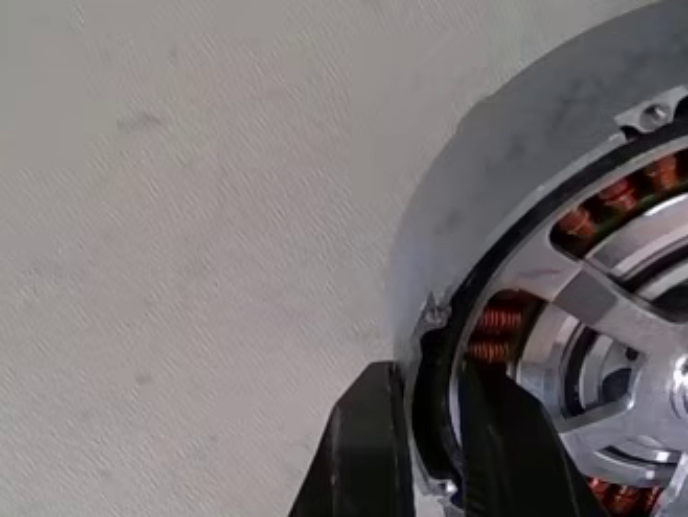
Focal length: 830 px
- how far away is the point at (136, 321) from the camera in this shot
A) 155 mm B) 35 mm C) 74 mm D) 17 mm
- A)
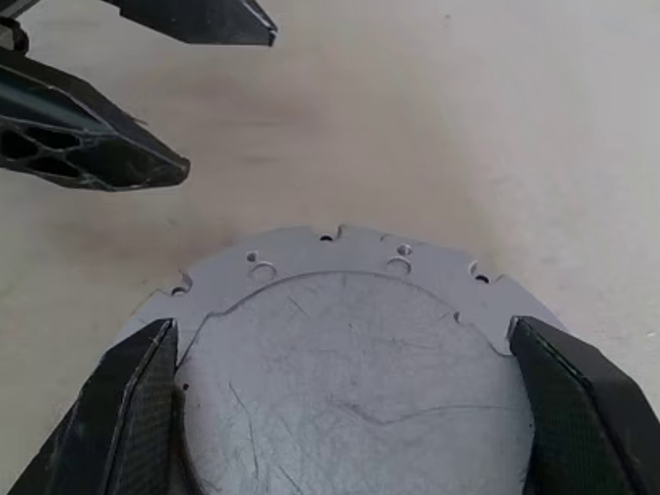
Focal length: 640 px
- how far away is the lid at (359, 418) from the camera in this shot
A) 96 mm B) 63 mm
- A)
